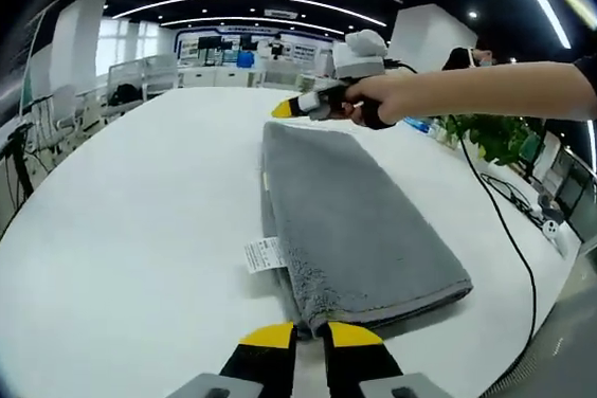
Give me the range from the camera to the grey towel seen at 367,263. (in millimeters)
The camera is 156 mm from the grey towel seen at 367,263.
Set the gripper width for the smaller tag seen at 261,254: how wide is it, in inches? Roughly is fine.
About 1 in.
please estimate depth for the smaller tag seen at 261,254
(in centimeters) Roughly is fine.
It's roughly 16 cm from the lens.
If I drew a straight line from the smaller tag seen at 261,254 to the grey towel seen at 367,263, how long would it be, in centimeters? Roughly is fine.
Straight line: 8 cm.
